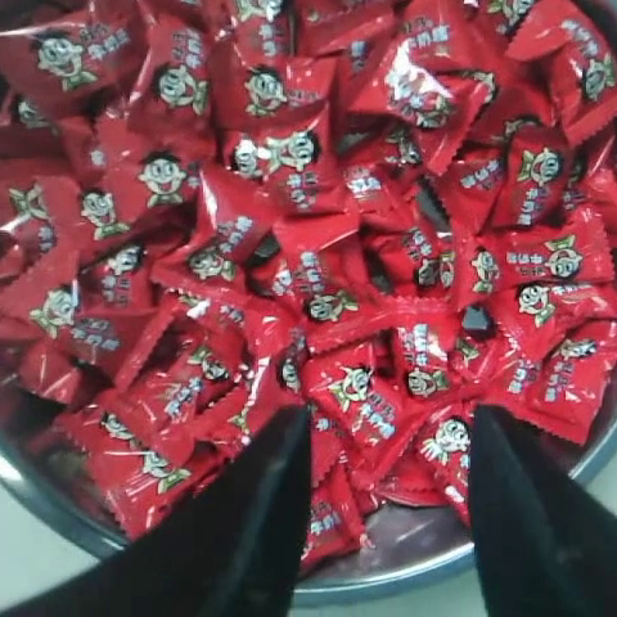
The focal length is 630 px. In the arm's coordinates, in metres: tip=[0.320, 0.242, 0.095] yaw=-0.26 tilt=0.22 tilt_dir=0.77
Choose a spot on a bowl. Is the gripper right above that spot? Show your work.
Bowl: pixel (422, 545)
Spot straight below the gripper: (360, 337)
Offset right in the picture: about 0.022 m
Offset up in the picture: about -0.072 m
Picture right, in the arm's axes = (cos(yaw), sin(yaw)) = (cos(-0.26), sin(-0.26)) = (0.966, -0.257)
Picture up, in the arm's axes = (-sin(yaw), cos(yaw)) = (0.257, 0.966)
Move = offset right * picture right + offset up * picture up = 0.022 * (0.966, -0.257) + (-0.072) * (0.257, 0.966) = (0.003, -0.075) m
Target = tip + move = (0.320, 0.242) + (0.003, -0.075) = (0.323, 0.167) m
Length of the move = sqrt(0.003^2 + (-0.075)^2) = 0.075 m
Lined up (within 0.02 m)? 0.075 >= 0.02, so no
